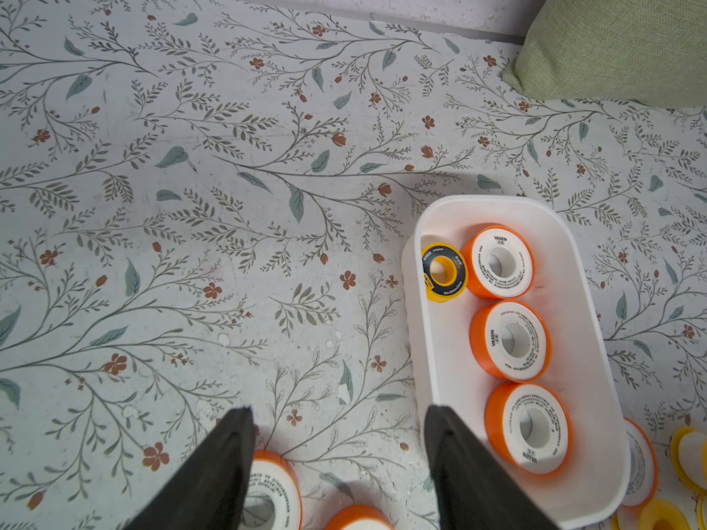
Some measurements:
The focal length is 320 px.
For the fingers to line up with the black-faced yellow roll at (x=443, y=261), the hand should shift 9.7 centimeters to the right.
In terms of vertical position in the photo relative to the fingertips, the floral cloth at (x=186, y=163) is further up.
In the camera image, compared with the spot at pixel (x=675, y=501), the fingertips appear higher.
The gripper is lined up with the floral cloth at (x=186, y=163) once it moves 15.8 centimeters to the left and 1.6 centimeters up.
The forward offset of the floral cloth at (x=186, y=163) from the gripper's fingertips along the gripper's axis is 24.9 centimeters.
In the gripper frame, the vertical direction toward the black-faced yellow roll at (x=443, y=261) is down.
